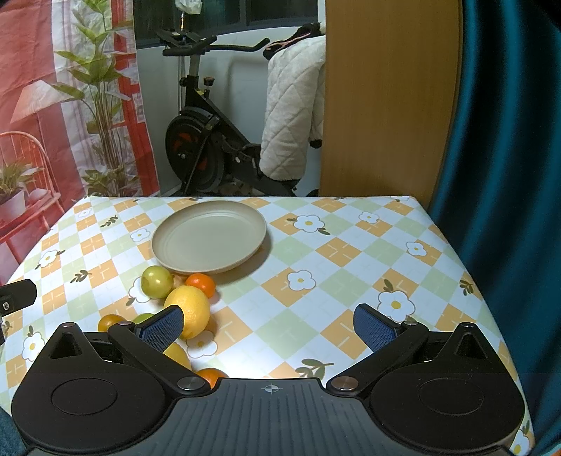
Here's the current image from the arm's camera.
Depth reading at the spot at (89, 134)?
About 81.8 centimetres from the camera.
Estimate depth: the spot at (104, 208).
The depth is 56.2 centimetres.
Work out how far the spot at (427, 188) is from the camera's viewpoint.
It's about 54.3 centimetres away.
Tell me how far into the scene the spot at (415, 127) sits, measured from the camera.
The camera is 47.8 centimetres from the spot at (415, 127).
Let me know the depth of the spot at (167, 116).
The depth is 142.7 centimetres.
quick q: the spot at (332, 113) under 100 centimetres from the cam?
Yes.
